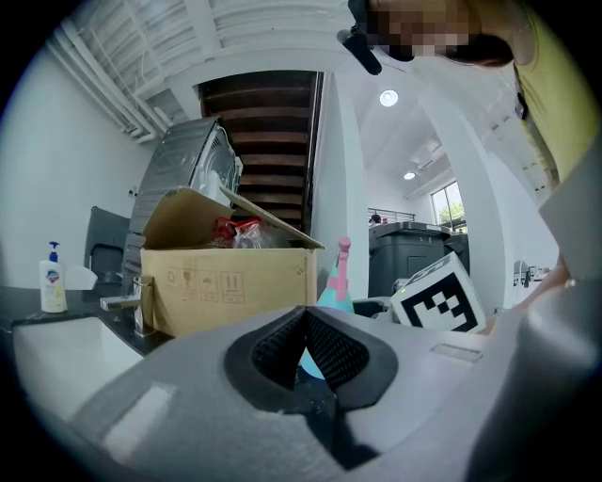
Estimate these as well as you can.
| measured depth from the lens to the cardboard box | 26.8 centimeters |
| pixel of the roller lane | Not in frame |
